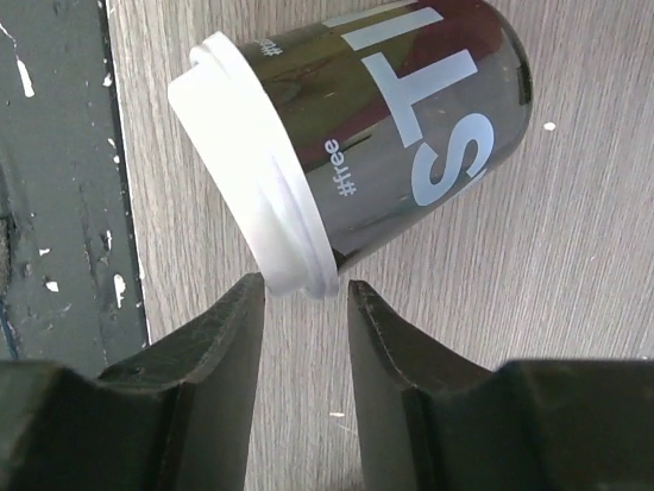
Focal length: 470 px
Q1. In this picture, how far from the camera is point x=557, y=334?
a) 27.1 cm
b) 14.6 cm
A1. a

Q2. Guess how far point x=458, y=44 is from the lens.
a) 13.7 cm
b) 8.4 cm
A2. a

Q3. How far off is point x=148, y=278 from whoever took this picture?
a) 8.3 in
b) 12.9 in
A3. a

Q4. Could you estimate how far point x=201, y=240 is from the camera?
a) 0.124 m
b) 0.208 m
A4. b

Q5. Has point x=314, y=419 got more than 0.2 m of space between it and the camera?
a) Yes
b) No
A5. a

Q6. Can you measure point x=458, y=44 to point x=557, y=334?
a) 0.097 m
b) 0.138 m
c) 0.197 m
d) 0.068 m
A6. c

